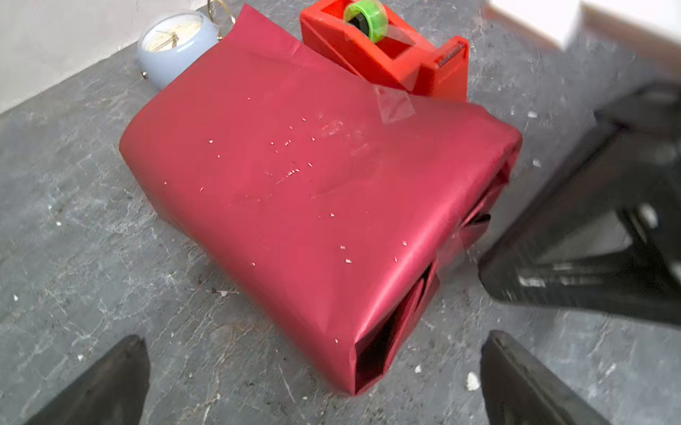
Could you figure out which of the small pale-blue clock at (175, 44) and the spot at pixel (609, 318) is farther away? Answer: I think the small pale-blue clock at (175, 44).
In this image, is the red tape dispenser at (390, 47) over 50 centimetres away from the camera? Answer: no
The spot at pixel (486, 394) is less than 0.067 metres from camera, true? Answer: no
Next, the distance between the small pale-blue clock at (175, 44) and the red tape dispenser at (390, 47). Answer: Looks like 22.1 centimetres.
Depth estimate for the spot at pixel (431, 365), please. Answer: Approximately 21.1 centimetres.
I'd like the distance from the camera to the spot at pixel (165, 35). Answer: Somewhere near 34.2 centimetres.
